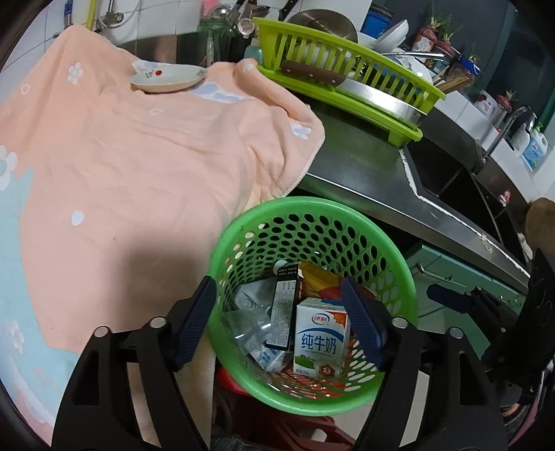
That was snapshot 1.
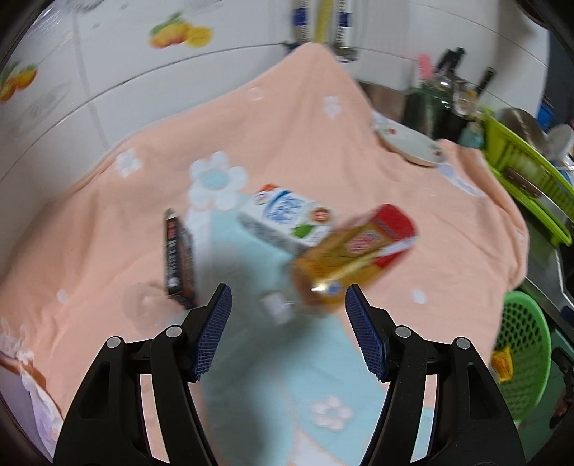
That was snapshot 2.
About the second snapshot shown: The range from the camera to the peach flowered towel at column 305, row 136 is 36.3 centimetres.
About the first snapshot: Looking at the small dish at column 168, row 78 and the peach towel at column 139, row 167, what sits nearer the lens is the peach towel.
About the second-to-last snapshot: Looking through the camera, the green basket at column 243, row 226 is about 24.5 centimetres away.
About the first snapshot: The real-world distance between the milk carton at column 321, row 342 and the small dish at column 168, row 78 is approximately 60.6 centimetres.
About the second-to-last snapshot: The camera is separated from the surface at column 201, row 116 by 29.3 centimetres.
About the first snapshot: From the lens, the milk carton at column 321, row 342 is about 22.9 centimetres away.
